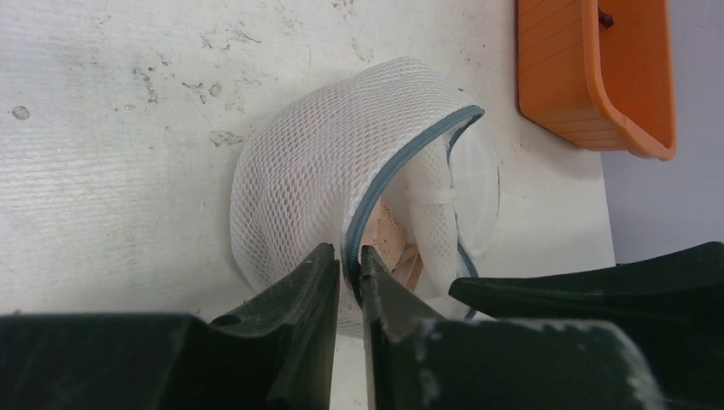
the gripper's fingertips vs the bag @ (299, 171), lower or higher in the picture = Lower.
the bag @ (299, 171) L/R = Left.
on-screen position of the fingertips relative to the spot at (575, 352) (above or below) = Above.
